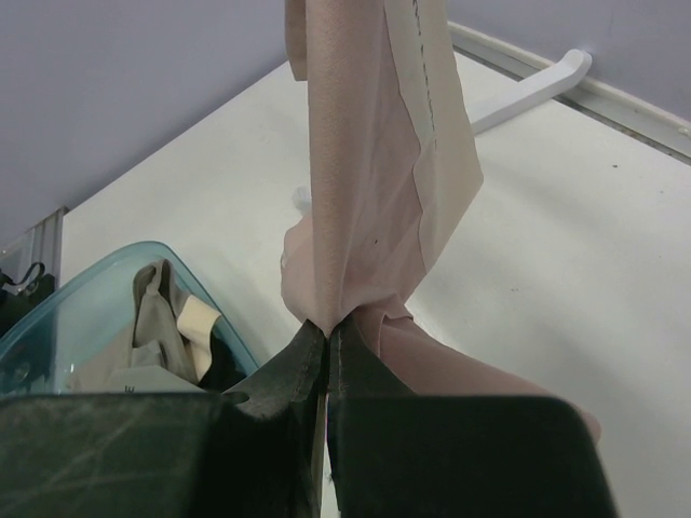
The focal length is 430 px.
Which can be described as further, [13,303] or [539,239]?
[13,303]

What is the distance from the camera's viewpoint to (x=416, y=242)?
0.591 feet

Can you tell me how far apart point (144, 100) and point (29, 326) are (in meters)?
0.46

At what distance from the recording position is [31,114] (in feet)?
2.34

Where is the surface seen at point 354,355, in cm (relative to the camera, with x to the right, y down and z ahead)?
(0.2, 2.1, 9.7)

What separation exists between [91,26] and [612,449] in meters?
0.86

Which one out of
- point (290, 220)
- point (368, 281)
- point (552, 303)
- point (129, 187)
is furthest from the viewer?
point (129, 187)

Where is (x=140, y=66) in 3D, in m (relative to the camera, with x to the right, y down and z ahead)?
(-0.358, -0.339, 0.732)

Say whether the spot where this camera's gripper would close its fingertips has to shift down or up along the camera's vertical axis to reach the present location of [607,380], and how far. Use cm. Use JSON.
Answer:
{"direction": "down", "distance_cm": 6.7}

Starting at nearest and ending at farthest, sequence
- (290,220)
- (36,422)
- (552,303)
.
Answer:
(36,422)
(552,303)
(290,220)

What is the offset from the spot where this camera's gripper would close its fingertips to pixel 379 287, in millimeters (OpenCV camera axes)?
(17, -10, 7)

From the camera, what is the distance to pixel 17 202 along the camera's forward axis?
0.79m

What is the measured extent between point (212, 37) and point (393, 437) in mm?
860

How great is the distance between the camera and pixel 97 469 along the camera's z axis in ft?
0.10

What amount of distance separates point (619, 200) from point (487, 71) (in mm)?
260

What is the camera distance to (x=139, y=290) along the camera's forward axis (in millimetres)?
401

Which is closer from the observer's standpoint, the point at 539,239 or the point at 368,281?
the point at 368,281

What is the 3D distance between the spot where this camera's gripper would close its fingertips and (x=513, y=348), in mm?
246

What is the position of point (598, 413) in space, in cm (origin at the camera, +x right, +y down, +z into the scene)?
(17.6, 10.7, 29.6)

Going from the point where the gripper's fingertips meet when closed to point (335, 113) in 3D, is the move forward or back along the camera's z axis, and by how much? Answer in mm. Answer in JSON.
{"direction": "back", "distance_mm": 48}

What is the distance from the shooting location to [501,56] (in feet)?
1.88

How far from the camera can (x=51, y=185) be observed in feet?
2.60

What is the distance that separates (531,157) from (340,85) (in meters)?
0.41

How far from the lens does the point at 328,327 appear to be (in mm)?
118

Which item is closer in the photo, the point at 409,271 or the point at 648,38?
the point at 409,271

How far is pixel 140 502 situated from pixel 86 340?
581mm

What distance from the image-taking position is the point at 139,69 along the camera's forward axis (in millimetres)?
734
